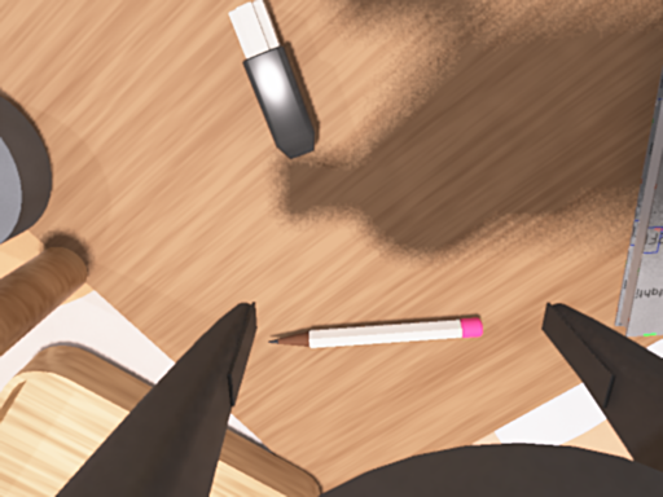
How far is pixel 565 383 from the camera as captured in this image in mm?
215

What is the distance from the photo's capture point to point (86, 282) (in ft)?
0.647

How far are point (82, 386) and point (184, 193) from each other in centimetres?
9.5

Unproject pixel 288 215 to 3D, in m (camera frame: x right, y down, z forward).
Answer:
(-0.018, -0.013, 0.185)

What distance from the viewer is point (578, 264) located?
0.629 ft

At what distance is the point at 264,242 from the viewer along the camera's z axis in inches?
7.46

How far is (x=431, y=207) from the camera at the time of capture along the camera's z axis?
183 mm

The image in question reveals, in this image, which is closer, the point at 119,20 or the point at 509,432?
the point at 119,20

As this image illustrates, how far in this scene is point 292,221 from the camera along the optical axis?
0.610 ft

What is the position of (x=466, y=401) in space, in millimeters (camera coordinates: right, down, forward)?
(65, 74, 219)

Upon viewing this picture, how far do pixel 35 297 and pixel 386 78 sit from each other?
149mm

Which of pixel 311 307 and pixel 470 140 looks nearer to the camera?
pixel 470 140

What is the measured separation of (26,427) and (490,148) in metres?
0.251

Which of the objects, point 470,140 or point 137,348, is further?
point 137,348

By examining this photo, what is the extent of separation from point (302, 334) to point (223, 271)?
0.145ft

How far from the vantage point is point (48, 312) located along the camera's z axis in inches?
6.73

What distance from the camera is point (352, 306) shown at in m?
0.200
